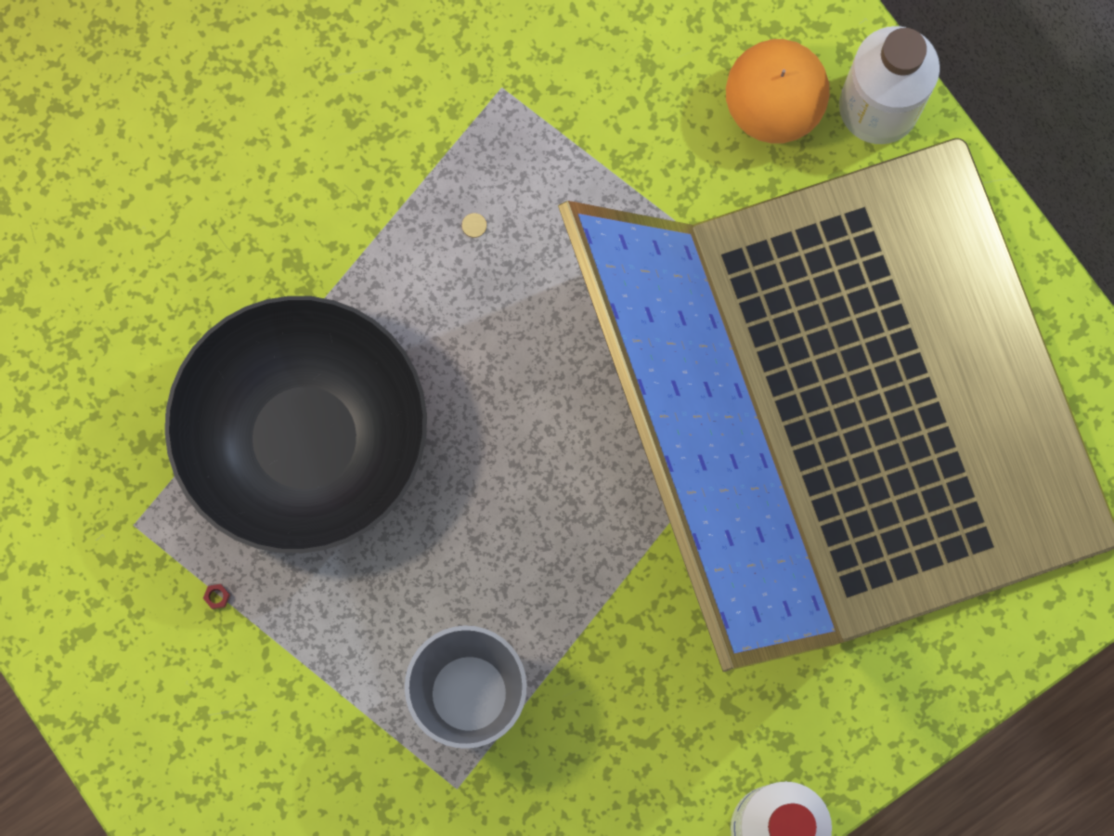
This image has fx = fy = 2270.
[request] Along the viewing direction, how far away is the nut at pixel (223, 601)?
[reply] 160 centimetres
[request] Depth of the cup at pixel (465, 686) from the viewer?
[reply] 159 centimetres
[request] Let me know the depth of the bowl at pixel (295, 424).
[reply] 163 centimetres
[request] Which sits in front relative to the camera, the coin at pixel (473, 225) or the spot at (1109, 711)?
[reply] the coin at pixel (473, 225)
[request] How far are the coin at pixel (473, 225) and the nut at pixel (223, 601) from each other?
[reply] 33 centimetres
